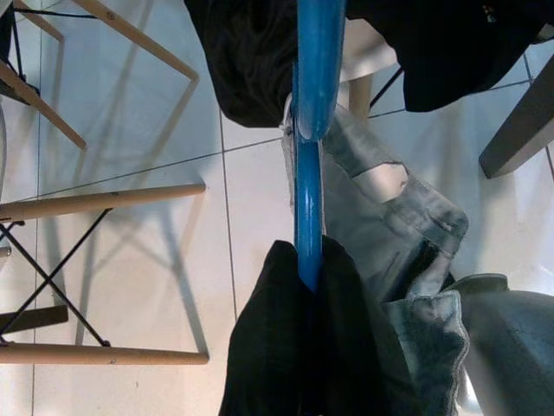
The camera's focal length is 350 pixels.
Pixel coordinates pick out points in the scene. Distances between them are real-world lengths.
Input: Based on this photo, what's the distance between the spot at pixel column 35, row 157 and the spot at pixel column 170, row 296?
Output: Around 22.8 inches
Input: Based on this photo, what's the distance between the spot at pixel column 55, row 90 and the spot at pixel column 145, row 334?
Output: Around 26.6 inches
Input: Based on this photo, what's the distance between the spot at pixel column 122, row 148 and the spot at pixel column 332, row 311?
Output: Around 33.8 inches
Input: Is it the case that the spot at pixel column 55, row 90 lies farther from the camera than the spot at pixel column 238, row 144?
Output: Yes
